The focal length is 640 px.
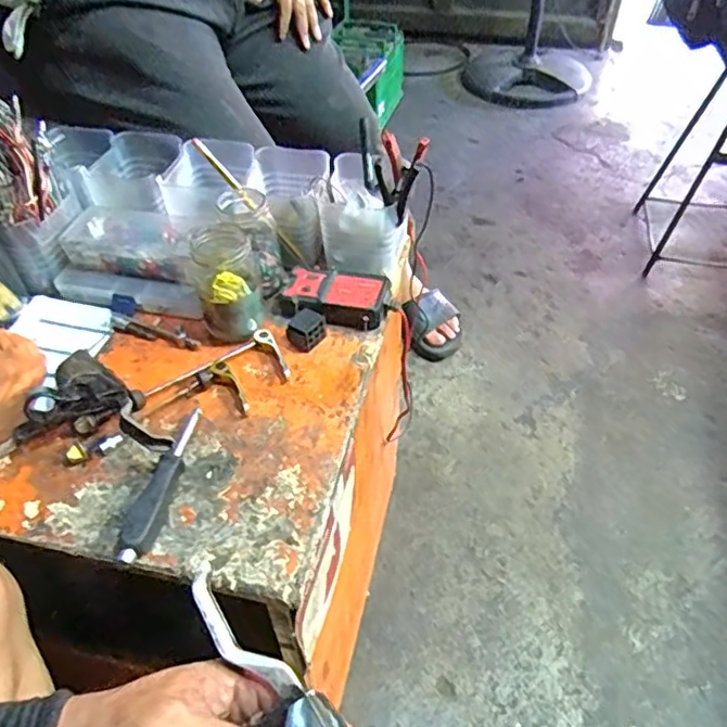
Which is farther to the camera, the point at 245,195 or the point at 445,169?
the point at 445,169

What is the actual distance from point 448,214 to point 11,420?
124.2 cm

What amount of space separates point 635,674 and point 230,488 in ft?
2.170

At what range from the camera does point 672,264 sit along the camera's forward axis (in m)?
1.457

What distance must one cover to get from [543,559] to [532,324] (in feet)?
1.716

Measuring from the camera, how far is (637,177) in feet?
5.692

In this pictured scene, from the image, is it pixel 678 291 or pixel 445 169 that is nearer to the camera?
pixel 678 291

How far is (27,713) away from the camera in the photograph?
0.337 meters

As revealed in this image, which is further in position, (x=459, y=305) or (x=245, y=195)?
(x=459, y=305)

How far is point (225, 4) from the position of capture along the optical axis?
0.854 m

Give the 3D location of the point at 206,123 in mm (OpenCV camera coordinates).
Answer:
(-197, -303, 805)

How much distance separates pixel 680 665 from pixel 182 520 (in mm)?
737

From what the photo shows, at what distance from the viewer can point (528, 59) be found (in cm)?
210.8

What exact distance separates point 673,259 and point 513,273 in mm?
372

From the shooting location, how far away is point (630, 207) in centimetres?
162.7

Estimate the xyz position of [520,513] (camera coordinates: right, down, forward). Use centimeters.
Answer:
(25.1, 24.0, 103.6)

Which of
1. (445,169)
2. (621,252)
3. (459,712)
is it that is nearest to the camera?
(459,712)

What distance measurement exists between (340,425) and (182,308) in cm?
22.6

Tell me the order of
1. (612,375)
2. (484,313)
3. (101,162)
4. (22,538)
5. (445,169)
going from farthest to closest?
(445,169), (484,313), (612,375), (101,162), (22,538)

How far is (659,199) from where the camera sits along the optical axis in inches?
62.81

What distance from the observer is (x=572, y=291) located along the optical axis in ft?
4.642

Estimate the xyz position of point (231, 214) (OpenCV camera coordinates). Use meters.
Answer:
(-0.132, -0.150, 0.643)

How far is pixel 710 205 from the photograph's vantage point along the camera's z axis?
62.47 inches
